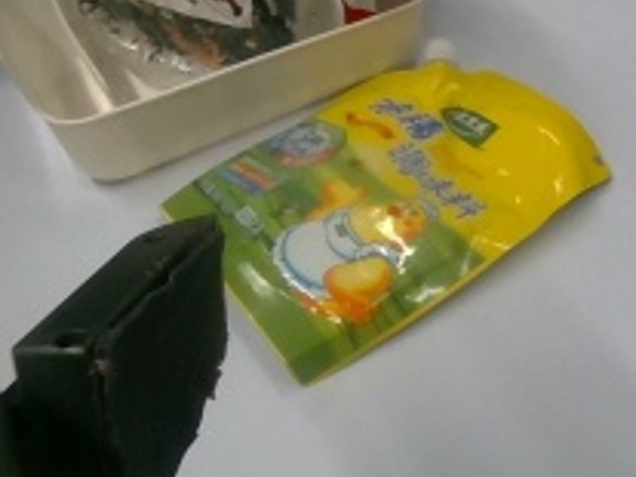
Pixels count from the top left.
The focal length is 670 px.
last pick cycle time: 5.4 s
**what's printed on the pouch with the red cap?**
Cap's white, not red; cartoon chicken-like character

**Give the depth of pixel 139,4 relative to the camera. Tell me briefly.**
390 mm or so.

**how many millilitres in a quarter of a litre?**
A quarter of a litre is 250 millilitres.

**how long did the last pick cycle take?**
The last pick cycle took 5.4 s.

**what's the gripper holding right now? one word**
Nothing

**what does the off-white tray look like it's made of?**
It looks like it's made of hard plastic.

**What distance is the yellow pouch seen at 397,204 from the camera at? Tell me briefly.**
The camera is 313 mm from the yellow pouch seen at 397,204.

